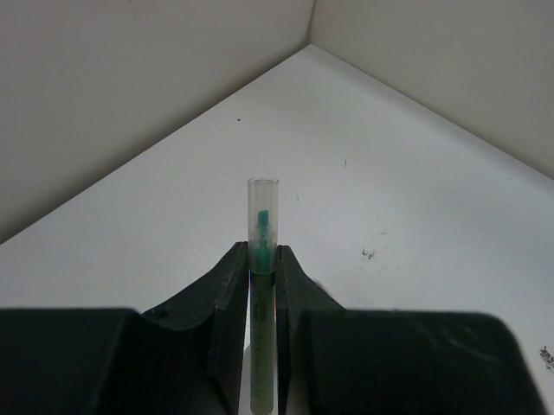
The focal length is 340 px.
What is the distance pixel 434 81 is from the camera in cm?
49.8

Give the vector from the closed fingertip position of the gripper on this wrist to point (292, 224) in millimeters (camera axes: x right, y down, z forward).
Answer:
(26, -4, 227)

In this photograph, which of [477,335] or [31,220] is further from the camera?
[31,220]

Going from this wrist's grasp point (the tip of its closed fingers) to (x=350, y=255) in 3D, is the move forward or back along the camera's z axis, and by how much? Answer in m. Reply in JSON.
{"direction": "forward", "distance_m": 0.214}

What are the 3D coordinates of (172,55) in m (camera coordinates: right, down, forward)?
(-0.117, -0.183, 0.391)

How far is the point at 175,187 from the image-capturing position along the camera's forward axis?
38.6 cm

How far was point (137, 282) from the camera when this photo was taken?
320mm

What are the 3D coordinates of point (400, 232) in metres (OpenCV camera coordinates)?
(0.146, 0.022, 0.388)

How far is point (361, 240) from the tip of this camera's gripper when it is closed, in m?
0.25

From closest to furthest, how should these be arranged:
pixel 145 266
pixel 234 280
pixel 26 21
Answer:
pixel 234 280, pixel 26 21, pixel 145 266

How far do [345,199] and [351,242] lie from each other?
0.193 ft

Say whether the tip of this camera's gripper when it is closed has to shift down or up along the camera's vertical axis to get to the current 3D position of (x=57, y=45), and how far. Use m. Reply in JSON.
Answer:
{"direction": "up", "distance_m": 0.160}

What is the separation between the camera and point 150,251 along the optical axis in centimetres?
33.9

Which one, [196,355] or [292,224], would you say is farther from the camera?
[292,224]

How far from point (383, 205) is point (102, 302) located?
1.045 ft

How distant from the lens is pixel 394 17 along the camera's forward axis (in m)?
0.48

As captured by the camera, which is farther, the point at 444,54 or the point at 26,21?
the point at 444,54

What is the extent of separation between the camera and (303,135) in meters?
0.46

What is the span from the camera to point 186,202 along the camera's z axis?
1.235ft

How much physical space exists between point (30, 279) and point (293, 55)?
48.6cm

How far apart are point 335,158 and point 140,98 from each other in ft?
0.81

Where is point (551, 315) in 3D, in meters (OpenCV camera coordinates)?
(0.294, 0.108, 0.353)

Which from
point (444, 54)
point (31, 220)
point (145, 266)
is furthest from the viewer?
point (444, 54)

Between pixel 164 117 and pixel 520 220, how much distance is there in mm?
472

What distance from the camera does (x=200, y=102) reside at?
470mm

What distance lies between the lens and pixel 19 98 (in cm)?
28.5

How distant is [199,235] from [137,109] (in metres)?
0.17
